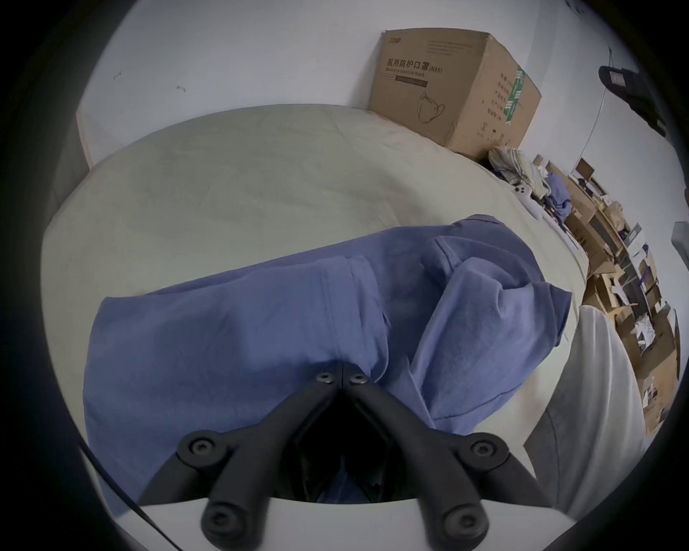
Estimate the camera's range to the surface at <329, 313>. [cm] 12
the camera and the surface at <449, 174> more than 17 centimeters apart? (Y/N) Y
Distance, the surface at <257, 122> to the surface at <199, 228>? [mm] 486
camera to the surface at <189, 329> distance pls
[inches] 4
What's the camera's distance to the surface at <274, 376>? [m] 0.11
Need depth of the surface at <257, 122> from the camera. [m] 0.44
